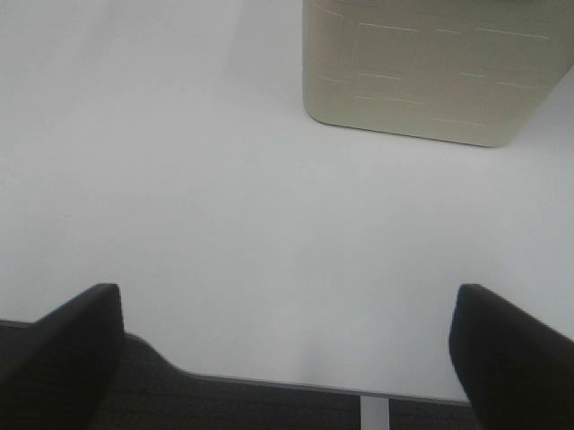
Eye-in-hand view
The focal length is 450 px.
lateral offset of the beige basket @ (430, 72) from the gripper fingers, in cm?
right: 10.3 cm
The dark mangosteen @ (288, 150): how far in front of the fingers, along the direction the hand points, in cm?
not in this picture
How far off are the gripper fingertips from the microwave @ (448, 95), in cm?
no microwave in this image
